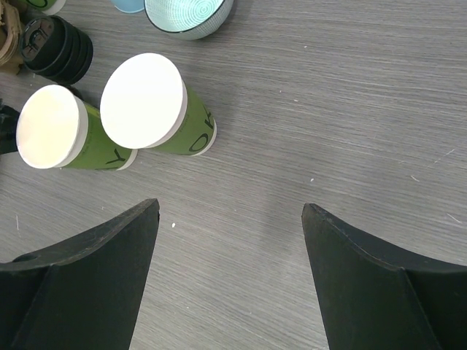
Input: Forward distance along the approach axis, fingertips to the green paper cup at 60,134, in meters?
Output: In the pointing direction, the distance still to close between the jaws and the green paper cup at 60,134 is 0.129 m.
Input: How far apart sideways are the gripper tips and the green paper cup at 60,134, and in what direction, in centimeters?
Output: I need to move sideways to line up with the green paper cup at 60,134, and the move is 17.1 cm left.
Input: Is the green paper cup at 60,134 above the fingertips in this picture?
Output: Yes.
